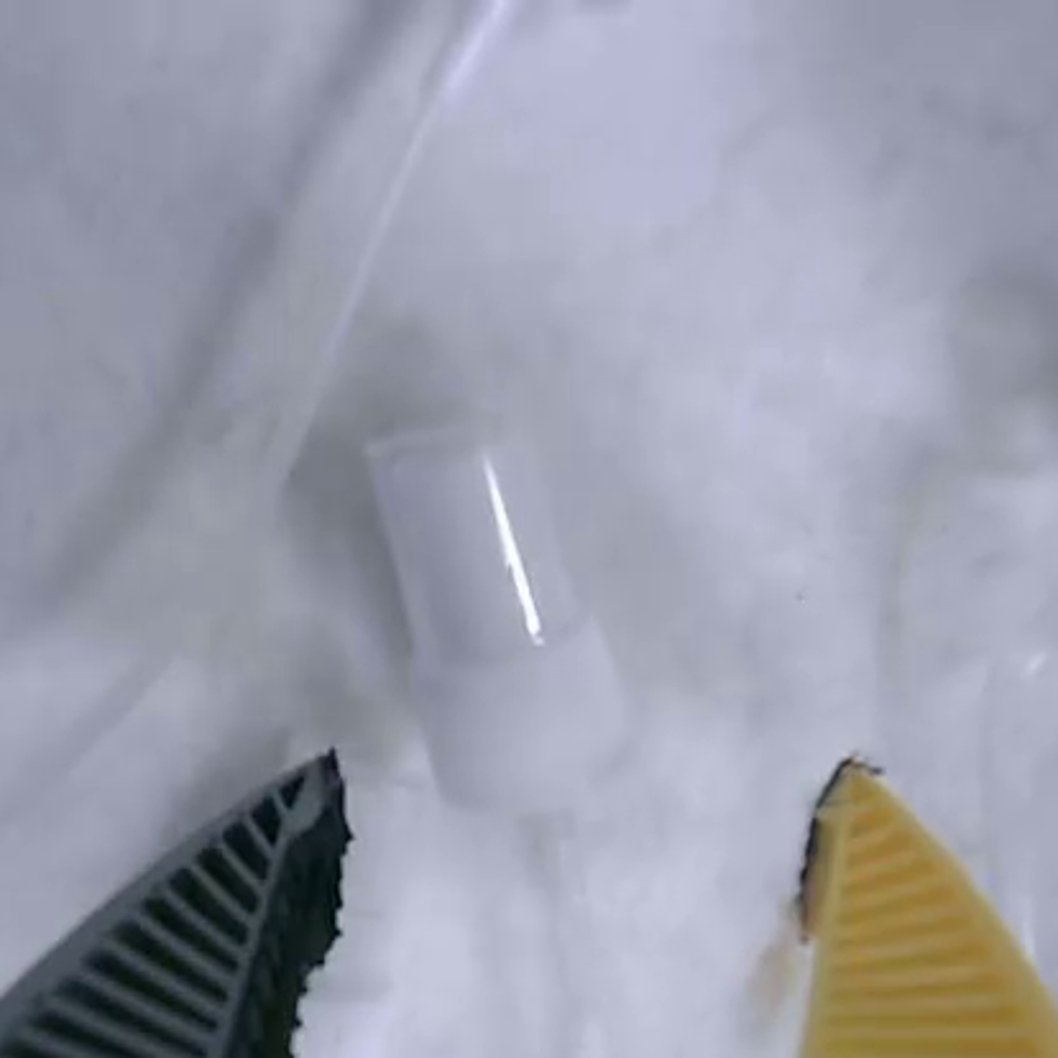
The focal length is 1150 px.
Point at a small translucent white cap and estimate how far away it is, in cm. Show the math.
Location: (520, 701)
Edges: (465, 430), (542, 808)
Span in pixels = √((542 − 465)² + (808 − 430)²) = 386 px
Physical span ≈ 4.8 cm
Depth = focal length × physical span / span in pixels = 1150 × 4.8 / 386 = 14.3 cm
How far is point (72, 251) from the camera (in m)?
0.126
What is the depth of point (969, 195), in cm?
13.7
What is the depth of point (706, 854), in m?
0.149
